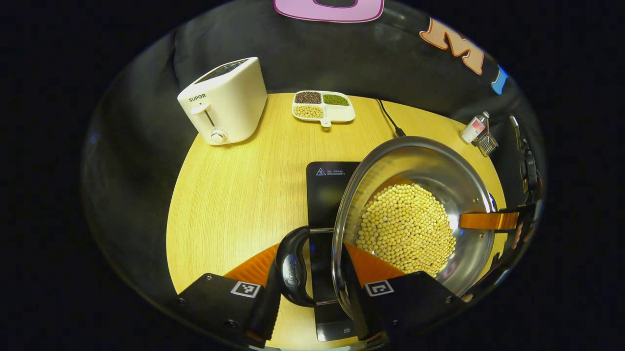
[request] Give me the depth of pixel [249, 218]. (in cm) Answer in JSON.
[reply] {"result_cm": 23.3}
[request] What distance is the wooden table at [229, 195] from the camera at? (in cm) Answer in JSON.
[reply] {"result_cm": 24.8}
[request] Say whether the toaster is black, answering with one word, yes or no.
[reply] No
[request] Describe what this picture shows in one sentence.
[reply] A gripper holds the black handle of a metal pot containing pale yellow beans over a wooden table, with a white toaster and a small divided dish behind it.
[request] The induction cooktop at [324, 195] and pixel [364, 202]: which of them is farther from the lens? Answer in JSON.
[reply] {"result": "induction cooktop at [324, 195]"}
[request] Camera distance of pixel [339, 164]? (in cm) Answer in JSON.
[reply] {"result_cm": 23.8}
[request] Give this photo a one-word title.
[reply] Beans
